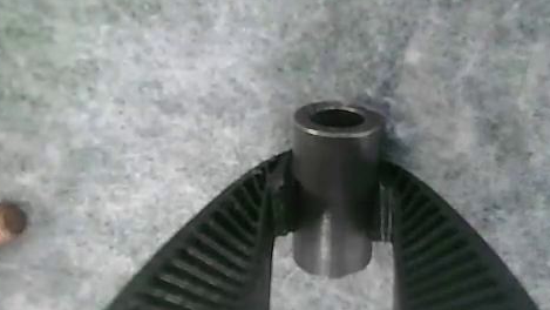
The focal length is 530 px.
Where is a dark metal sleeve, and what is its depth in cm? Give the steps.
Location: (338, 136)
Opposite edges: (324, 274), (340, 104)
Apparent size = sqrt((340 - 324)^2 + (274 - 104)^2) = 171 px
Actual size: about 3.7 cm
Depth = focal length * actual size / apparent size = 530 * 3.7 / 171 = 11.5 cm
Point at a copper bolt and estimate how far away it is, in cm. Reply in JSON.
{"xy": [4, 221], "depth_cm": 13.0}
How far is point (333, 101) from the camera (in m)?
0.121
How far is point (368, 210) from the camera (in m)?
0.115
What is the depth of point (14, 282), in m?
0.141
